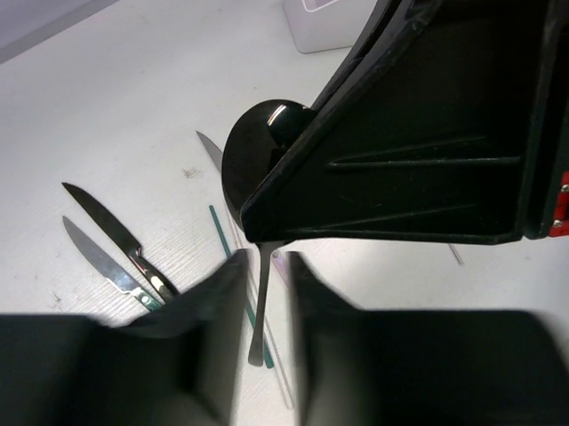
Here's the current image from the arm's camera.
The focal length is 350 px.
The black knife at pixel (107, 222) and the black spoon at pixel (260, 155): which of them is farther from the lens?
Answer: That would be the black knife.
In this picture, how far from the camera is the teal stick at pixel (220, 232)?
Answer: Around 15.3in.
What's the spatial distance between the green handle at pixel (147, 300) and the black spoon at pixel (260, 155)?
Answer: They're about 11.5in apart.
